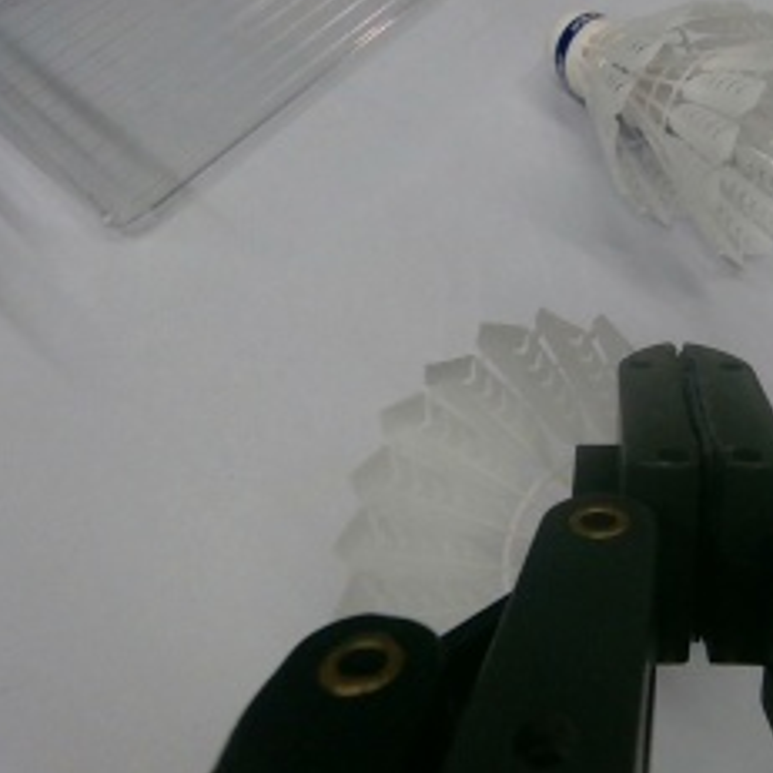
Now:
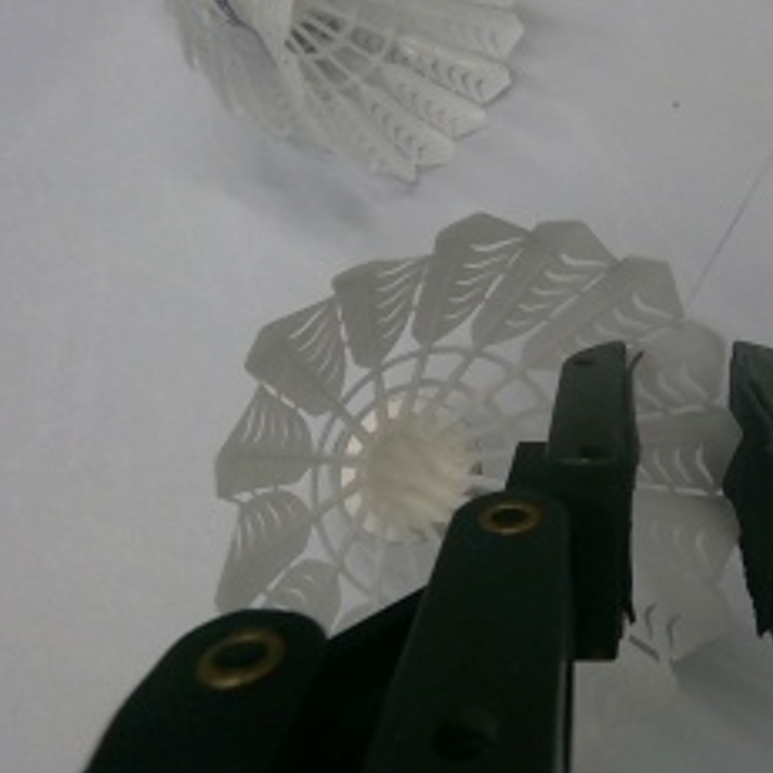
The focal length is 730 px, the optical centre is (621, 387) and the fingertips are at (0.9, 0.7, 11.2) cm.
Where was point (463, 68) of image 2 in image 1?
out of view
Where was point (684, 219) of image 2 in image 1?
out of view
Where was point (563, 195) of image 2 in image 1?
out of view
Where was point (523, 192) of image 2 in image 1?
out of view
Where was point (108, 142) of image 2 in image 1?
[482, 187]
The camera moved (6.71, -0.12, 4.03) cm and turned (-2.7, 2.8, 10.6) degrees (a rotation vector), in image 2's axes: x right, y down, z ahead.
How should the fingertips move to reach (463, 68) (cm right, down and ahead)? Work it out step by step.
Match in image 1: out of view, so can't triangulate
Depth: about 18.8 cm
Right of the camera = (x - centre x) * depth / focal length = (463 - 621) * 18.8 / 730 = -4.1 cm
Down from the camera = (y - centre y) * depth / focal length = (68 - 387) * 18.8 / 730 = -8.2 cm
From the fingertips = (right, down, depth) - fingertips = (-4.1, -8.2, 18.8) - (0.9, 0.7, 11.2) = (-5.0, -8.9, 7.6) cm
Between the fingers? no
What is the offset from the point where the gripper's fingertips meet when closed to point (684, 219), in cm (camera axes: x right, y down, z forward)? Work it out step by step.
Match in image 1: out of view, so can't triangulate
Depth: about 16.7 cm
Right of the camera = (x - centre x) * depth / focal length = (684 - 621) * 16.7 / 730 = 1.4 cm
Down from the camera = (y - centre y) * depth / focal length = (219 - 387) * 16.7 / 730 = -3.8 cm
From the fingertips = (right, down, depth) - fingertips = (1.4, -3.8, 16.7) - (0.9, 0.7, 11.2) = (0.5, -4.5, 5.5) cm
Between the fingers? no
